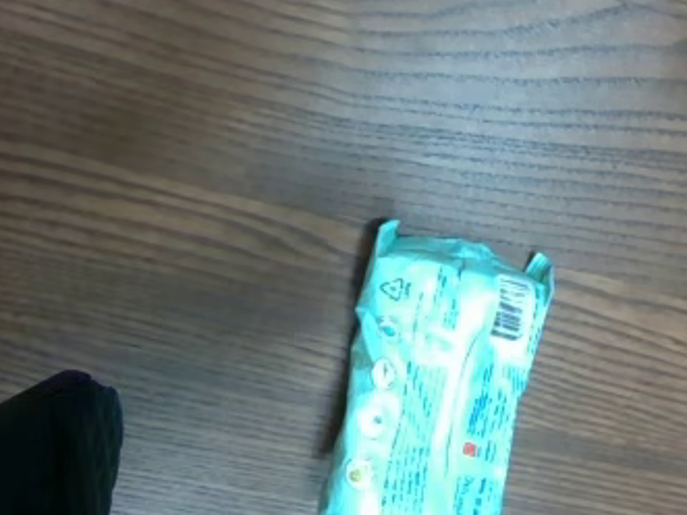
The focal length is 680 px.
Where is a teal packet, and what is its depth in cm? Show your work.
Location: (453, 308)
Endpoints: (352, 374), (516, 411)
Apparent size = sqrt((516 - 352)**2 + (411 - 374)**2) = 168 px
Actual size ~ 6.7 cm
Distance from the camera = focal length * actual size / apparent size = 680 * 6.7 / 168 = 27.1 cm
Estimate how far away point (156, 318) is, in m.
0.272
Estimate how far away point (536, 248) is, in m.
0.296
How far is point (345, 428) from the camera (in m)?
0.262
